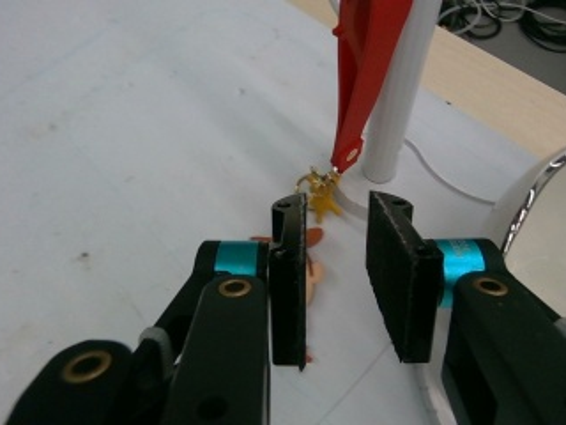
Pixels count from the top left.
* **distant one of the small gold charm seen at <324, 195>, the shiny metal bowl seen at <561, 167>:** The small gold charm.
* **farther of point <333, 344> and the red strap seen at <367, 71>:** Point <333, 344>.
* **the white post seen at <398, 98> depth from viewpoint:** 17.0 centimetres.
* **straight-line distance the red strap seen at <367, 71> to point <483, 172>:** 14.0 centimetres.
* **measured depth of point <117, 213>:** 25.3 centimetres.
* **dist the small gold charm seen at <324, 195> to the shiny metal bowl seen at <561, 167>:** 12.0 centimetres.
